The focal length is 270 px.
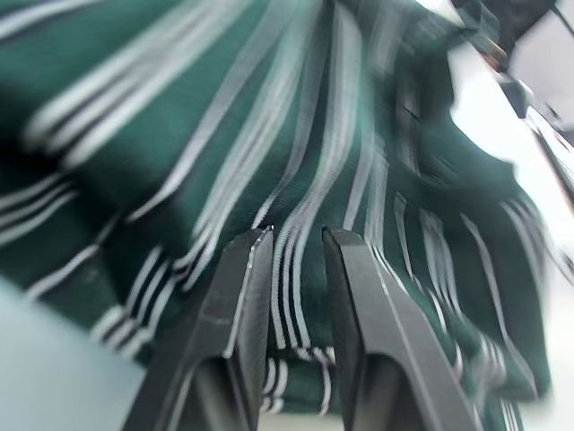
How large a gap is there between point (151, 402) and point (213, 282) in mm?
25

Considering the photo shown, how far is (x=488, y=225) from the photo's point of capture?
0.599 feet

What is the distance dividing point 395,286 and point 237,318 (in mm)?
37

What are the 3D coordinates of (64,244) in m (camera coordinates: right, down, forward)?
(-0.081, 0.007, 0.097)

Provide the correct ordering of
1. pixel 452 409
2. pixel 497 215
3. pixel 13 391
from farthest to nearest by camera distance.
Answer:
pixel 497 215, pixel 13 391, pixel 452 409

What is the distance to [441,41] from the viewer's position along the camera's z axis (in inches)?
9.21

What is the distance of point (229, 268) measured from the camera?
6.7cm

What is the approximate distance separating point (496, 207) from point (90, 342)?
23.4cm

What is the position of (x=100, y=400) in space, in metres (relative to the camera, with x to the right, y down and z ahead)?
(-0.067, 0.061, 0.095)

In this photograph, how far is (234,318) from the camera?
57 mm

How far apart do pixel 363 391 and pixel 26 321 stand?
11.4cm

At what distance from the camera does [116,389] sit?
3.83 inches

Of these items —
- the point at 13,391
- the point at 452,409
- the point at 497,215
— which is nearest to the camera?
the point at 452,409

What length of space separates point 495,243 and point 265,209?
0.163 metres

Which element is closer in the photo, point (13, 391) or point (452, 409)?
point (452, 409)

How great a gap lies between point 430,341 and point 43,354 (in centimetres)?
12.1

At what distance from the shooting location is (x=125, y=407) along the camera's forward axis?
0.096 m

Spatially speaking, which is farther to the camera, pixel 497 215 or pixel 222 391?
pixel 497 215

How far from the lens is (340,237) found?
81mm

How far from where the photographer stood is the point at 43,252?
0.315 ft

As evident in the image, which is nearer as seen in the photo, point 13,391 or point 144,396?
point 144,396

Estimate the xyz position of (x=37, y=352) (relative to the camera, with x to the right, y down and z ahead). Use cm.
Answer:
(-8.7, 4.3, 9.2)

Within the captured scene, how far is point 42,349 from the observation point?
3.65 inches
